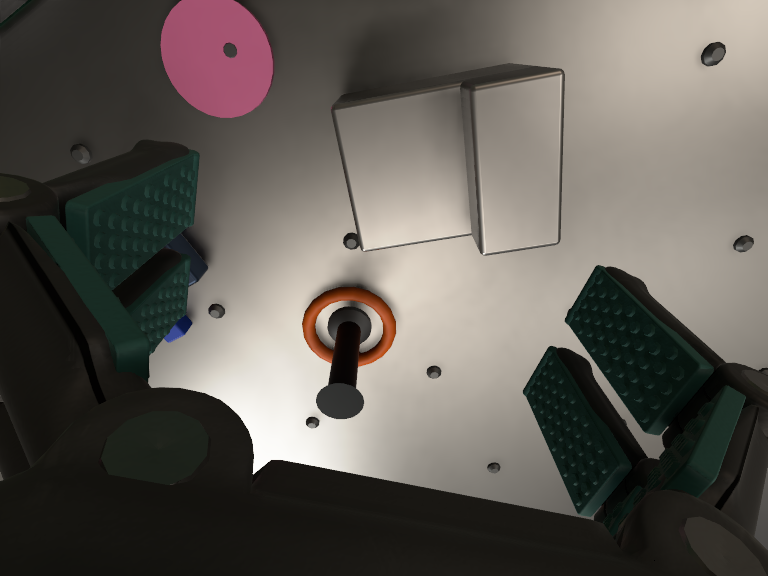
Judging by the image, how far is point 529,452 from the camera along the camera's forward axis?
715mm

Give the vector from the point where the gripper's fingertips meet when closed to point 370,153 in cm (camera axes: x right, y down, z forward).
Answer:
(-1.2, -12.0, 25.7)

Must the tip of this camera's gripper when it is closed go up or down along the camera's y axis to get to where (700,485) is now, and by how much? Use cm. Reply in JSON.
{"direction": "down", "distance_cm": 2.6}

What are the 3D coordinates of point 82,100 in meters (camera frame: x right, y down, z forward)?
(-0.318, -0.198, 0.458)

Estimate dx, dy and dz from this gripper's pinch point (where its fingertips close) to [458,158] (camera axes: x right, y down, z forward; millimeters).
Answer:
(66, -116, 259)

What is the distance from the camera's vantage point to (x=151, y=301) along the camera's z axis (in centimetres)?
10.5

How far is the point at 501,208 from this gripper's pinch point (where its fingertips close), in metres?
0.258

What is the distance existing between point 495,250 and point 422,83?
0.553 ft

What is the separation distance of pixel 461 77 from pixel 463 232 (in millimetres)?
138

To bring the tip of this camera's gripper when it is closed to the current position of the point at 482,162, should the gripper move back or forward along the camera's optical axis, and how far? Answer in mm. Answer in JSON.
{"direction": "forward", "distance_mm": 211}

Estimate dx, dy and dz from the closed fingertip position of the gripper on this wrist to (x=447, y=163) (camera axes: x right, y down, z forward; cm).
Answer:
(5.7, -11.2, 26.1)

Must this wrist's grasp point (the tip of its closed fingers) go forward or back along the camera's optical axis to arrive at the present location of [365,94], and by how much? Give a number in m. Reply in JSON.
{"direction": "forward", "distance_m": 0.271}

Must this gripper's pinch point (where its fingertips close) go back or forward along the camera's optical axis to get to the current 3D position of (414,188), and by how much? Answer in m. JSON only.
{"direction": "forward", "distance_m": 0.272}

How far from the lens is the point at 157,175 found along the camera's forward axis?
91 millimetres

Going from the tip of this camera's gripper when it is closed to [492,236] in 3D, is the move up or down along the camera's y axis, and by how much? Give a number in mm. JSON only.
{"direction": "up", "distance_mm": 44}

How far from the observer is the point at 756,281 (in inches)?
22.08

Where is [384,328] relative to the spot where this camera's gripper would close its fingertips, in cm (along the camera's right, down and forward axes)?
(0.0, 5.4, 45.0)

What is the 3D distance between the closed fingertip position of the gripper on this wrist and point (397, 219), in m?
0.294

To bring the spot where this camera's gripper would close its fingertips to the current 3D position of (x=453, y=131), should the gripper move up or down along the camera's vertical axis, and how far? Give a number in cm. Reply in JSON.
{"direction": "up", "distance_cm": 13.6}

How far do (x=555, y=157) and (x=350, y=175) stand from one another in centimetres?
17.4
